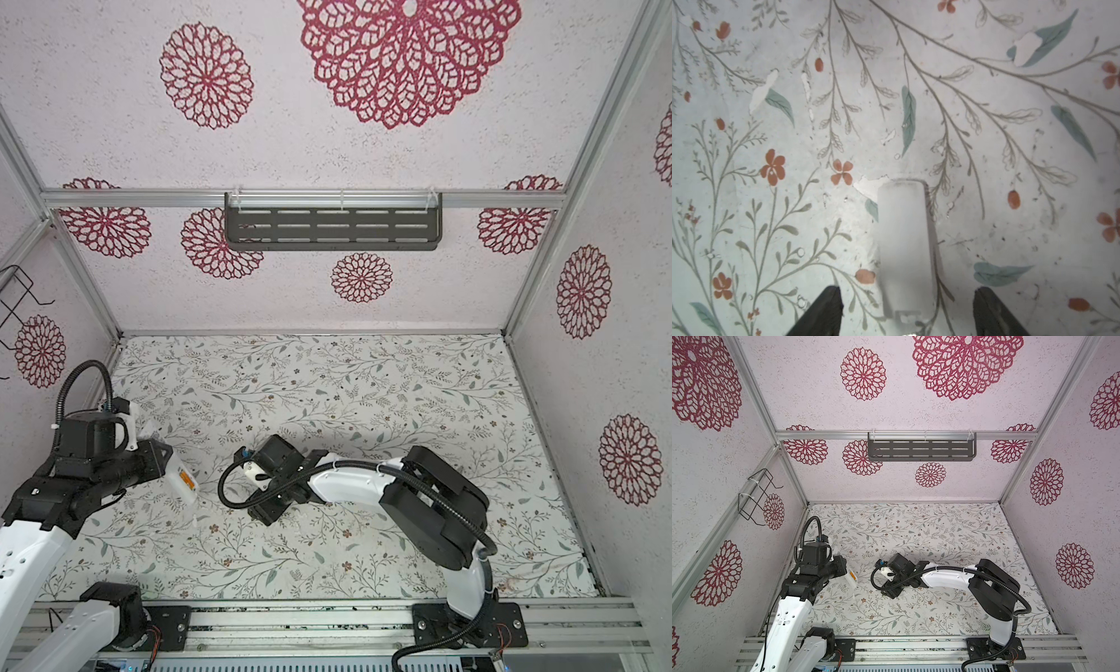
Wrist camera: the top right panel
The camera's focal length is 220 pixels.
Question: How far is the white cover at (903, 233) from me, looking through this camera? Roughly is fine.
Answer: 0.12 metres

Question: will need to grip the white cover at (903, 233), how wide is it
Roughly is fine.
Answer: 0.03 metres

